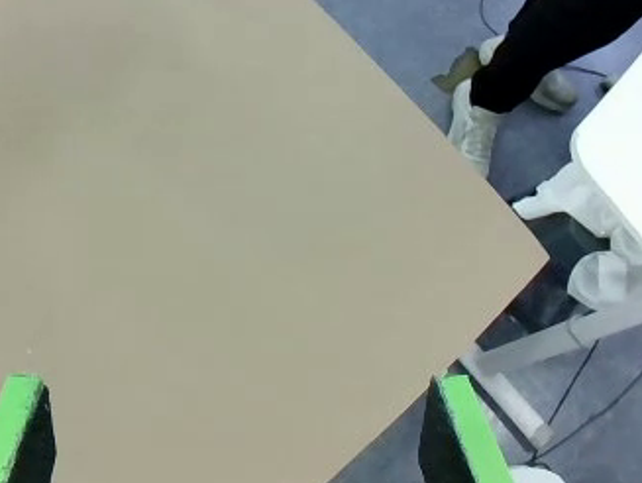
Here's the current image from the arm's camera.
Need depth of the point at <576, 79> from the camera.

It's 207.0 cm away.

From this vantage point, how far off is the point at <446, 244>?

The camera is 76.1 cm from the point at <446, 244>.

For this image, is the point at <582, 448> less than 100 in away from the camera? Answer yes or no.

Yes.

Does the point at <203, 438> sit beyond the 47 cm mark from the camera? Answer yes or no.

Yes.

